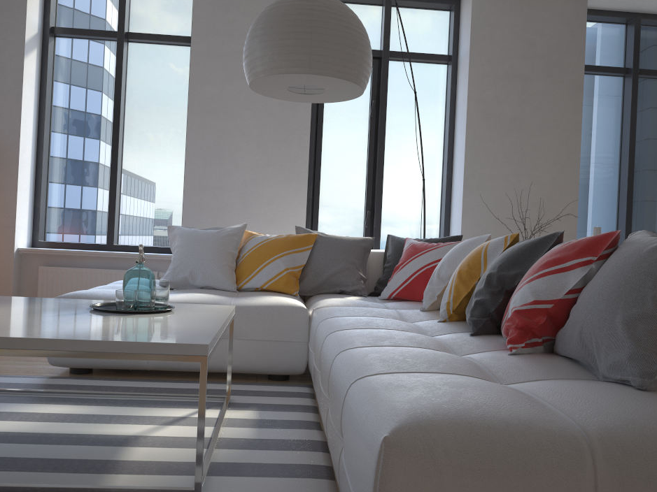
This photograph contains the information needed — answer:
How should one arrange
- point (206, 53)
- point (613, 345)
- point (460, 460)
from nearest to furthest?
1. point (460, 460)
2. point (613, 345)
3. point (206, 53)

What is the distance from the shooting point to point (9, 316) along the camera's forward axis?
83.4 inches

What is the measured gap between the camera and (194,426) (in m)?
2.41

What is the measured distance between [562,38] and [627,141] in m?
1.18

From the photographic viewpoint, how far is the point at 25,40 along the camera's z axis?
491 centimetres

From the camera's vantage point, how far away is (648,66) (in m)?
5.80

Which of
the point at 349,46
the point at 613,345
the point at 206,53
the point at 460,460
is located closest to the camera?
the point at 460,460

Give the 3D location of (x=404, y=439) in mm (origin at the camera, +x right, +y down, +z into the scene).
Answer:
(137, 353, 1131)

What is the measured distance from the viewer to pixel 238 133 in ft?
16.5

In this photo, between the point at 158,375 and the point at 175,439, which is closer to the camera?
the point at 175,439

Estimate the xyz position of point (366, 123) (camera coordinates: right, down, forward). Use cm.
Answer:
(35, -111, 559)

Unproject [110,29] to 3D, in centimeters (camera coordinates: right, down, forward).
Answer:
(-191, -190, 541)

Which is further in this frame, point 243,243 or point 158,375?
point 243,243

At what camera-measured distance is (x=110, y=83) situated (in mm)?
5409

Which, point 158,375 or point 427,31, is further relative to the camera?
point 427,31

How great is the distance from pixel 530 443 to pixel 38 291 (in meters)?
4.67

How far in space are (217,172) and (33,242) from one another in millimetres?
1707

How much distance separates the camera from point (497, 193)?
5216mm

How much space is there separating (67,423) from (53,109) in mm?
3797

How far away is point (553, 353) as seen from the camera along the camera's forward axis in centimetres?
198

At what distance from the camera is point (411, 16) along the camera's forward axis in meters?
5.62

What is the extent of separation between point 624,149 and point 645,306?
15.5ft

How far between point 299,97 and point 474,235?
2637mm
